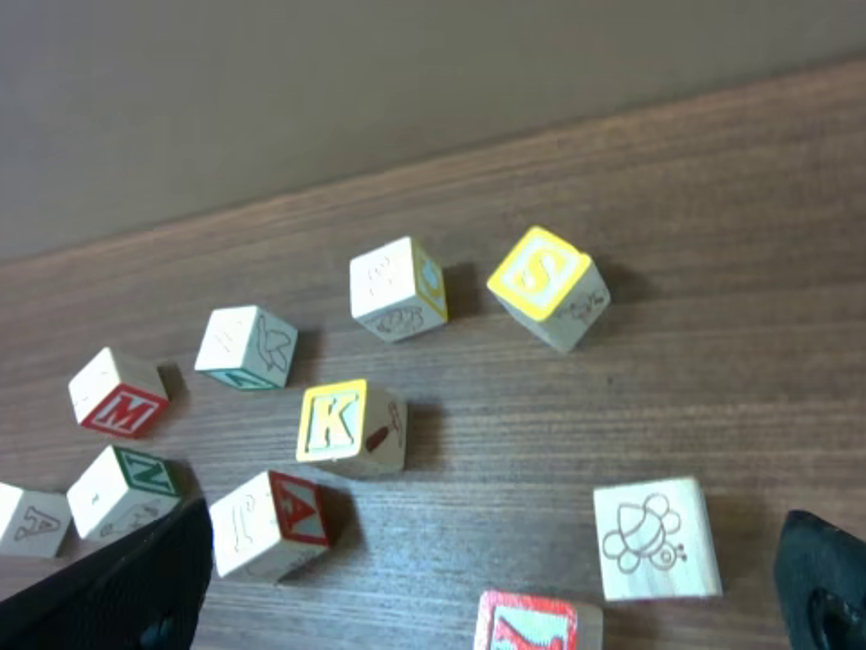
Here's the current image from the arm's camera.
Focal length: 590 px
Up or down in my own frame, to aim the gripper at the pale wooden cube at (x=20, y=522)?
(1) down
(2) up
(1) down
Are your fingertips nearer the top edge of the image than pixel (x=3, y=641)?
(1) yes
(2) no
(1) yes
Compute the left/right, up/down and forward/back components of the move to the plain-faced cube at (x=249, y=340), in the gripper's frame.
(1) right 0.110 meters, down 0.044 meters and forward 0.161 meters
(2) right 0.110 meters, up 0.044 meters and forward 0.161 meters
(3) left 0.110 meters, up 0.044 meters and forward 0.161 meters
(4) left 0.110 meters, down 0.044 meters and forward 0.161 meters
(4) left 0.110 meters, down 0.044 meters and forward 0.161 meters
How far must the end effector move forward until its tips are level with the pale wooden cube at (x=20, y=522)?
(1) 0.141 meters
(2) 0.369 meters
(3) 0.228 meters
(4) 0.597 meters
(1) 0.141 meters
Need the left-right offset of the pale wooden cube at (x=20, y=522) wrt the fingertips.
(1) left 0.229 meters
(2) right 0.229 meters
(1) left 0.229 meters
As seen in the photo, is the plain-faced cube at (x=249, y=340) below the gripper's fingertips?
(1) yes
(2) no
(2) no
